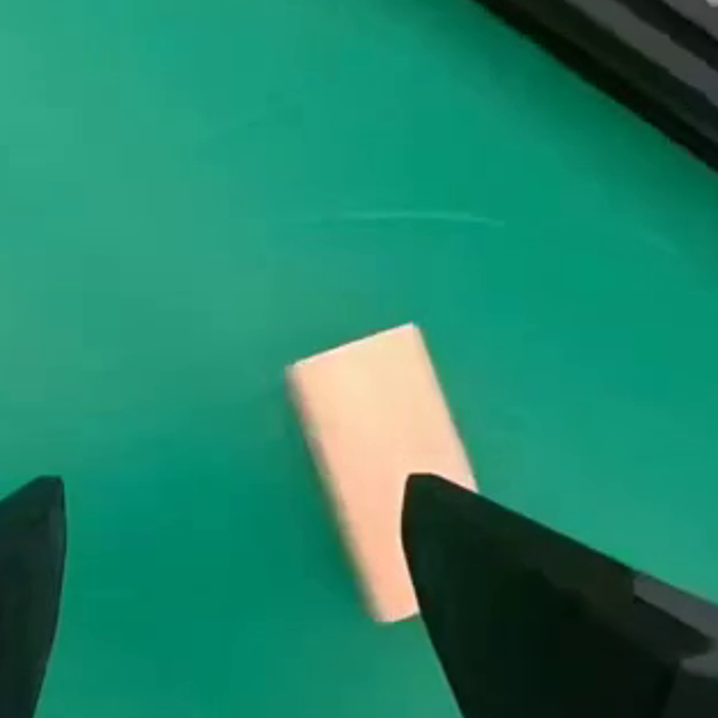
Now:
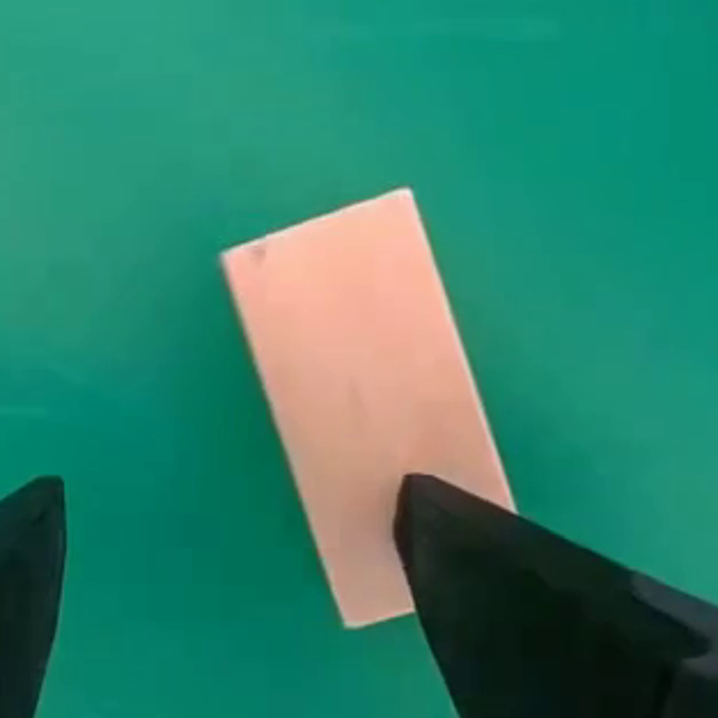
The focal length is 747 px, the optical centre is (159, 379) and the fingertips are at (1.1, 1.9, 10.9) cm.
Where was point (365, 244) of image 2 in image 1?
[387, 364]
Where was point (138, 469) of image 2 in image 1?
[220, 521]
